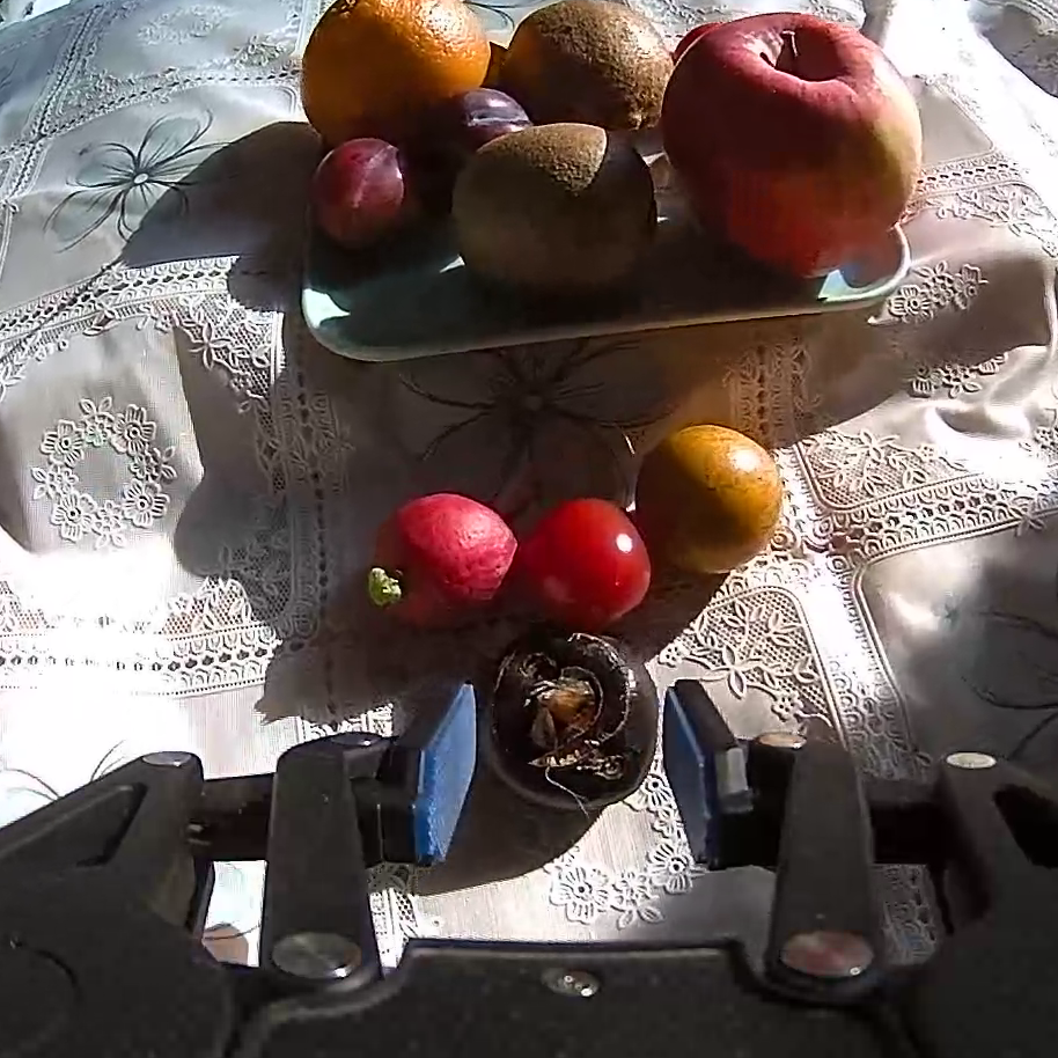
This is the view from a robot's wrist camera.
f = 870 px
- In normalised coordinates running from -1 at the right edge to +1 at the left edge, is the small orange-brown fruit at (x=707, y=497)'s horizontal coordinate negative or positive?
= negative
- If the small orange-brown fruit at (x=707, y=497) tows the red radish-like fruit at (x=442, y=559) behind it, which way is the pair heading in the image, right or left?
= right
